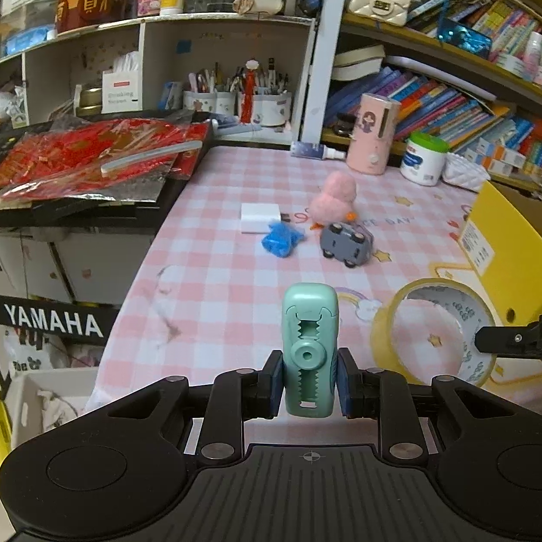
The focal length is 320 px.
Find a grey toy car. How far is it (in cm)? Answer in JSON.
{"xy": [346, 243], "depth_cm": 38.5}
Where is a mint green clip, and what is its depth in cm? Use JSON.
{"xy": [310, 305], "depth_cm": 12.1}
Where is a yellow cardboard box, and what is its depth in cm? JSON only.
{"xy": [514, 237], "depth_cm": 35.6}
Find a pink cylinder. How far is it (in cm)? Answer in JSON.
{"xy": [375, 126], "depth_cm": 58.3}
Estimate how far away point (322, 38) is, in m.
0.522
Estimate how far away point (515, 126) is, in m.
0.743
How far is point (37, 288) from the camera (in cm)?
93.1
